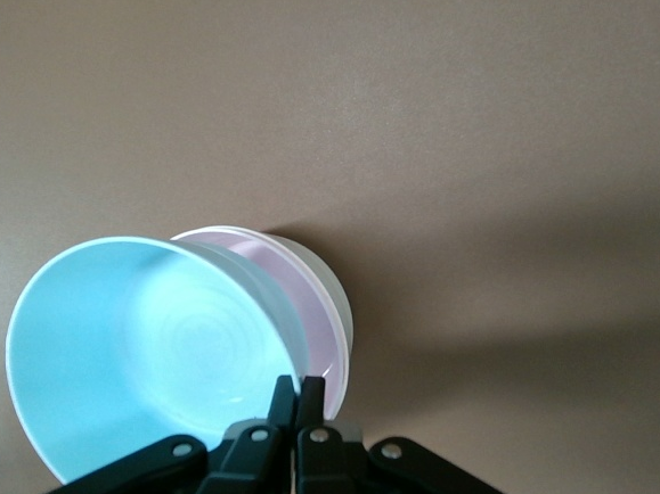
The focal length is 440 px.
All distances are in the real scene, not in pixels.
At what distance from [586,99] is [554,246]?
0.07m

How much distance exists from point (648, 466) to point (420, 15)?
23.5cm

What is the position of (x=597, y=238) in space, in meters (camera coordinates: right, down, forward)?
(0.119, -0.004, 0.194)

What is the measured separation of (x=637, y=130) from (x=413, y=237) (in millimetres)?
106

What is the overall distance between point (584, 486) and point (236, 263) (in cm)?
20.0

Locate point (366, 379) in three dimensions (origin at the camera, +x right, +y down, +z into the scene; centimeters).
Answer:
(2.0, 7.3, 24.4)

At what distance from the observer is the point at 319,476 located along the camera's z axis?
3.78 inches

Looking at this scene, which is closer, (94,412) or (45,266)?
(45,266)

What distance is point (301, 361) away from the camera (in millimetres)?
154

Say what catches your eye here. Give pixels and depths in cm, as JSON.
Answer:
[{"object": "white bowl", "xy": [327, 285], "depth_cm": 22.5}]

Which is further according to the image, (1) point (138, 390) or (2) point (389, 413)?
(2) point (389, 413)

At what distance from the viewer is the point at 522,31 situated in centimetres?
19.1

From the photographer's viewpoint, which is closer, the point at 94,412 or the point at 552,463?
the point at 94,412

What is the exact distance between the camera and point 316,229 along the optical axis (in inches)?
9.42

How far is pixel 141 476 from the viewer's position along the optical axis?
0.329 ft

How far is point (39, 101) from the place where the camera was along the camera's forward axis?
0.29 m

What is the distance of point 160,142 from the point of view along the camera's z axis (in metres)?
0.27

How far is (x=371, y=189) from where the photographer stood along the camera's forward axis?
226 mm
